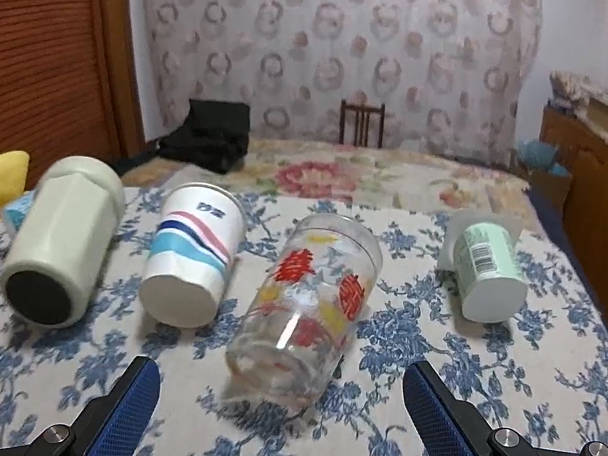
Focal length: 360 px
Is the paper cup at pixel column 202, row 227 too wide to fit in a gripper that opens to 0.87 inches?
Yes.

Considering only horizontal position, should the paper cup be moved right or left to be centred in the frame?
Right.

